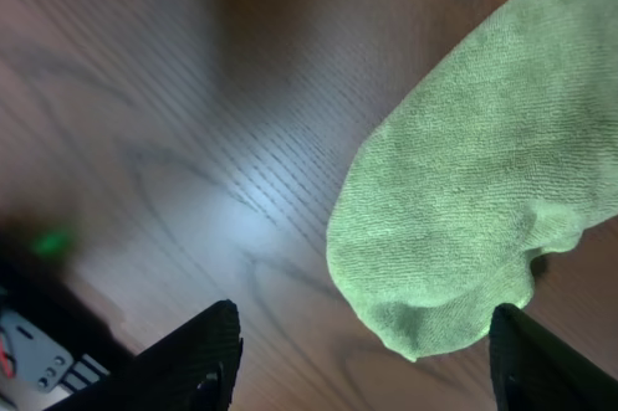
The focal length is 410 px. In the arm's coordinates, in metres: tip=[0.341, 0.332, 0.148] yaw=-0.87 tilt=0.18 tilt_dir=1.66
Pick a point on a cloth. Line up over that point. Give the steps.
Cloth: at (591, 101)
Spot straight below the gripper: (398, 177)
Offset right in the picture ≈ 0.085 m
Offset up in the picture ≈ 0.042 m
Picture right, in the arm's axes = (cos(yaw), sin(yaw)) = (cos(-0.87), sin(-0.87)) = (0.645, -0.764)
Picture up, in the arm's axes = (-sin(yaw), cos(yaw)) = (0.764, 0.645)
Move = offset right * picture right + offset up * picture up = 0.085 * (0.645, -0.764) + 0.042 * (0.764, 0.645) = (0.087, -0.038) m
Target = tip + move = (0.341, 0.332) + (0.087, -0.038) = (0.428, 0.294) m
Length of the move = sqrt(0.087^2 + (-0.038)^2) = 0.095 m
Already lined up (within 0.02 m)? 0.095 >= 0.02, so no
